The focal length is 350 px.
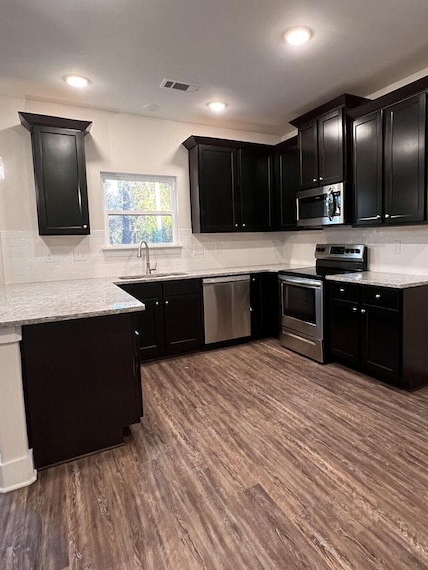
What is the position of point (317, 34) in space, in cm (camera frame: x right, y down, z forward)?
(76, -182, 239)

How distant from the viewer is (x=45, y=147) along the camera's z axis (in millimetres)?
3630

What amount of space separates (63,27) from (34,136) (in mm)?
1402

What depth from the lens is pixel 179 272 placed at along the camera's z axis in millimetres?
4499

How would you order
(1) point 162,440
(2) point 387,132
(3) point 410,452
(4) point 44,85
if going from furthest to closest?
1. (4) point 44,85
2. (2) point 387,132
3. (1) point 162,440
4. (3) point 410,452

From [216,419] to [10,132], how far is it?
3447 mm

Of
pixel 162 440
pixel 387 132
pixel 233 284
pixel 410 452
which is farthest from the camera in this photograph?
pixel 233 284

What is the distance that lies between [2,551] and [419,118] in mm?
3700

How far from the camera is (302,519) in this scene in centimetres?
167

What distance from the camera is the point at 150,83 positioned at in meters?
3.29

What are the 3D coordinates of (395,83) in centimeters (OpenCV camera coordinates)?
(179, -199, 317)

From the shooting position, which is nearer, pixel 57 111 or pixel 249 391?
pixel 249 391

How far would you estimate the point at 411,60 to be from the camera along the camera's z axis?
2.72 metres

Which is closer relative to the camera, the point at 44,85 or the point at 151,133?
the point at 44,85

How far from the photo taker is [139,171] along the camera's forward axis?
4.24 metres

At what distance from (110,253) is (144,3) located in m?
2.59

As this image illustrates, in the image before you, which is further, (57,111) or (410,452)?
(57,111)

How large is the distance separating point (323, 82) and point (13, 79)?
285cm

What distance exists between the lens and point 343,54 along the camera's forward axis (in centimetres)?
265

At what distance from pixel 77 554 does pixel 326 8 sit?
10.5 feet

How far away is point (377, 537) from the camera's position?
152cm

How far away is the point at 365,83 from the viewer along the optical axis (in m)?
3.20

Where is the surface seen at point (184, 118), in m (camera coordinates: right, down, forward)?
(-0.33, -2.06, 4.30)
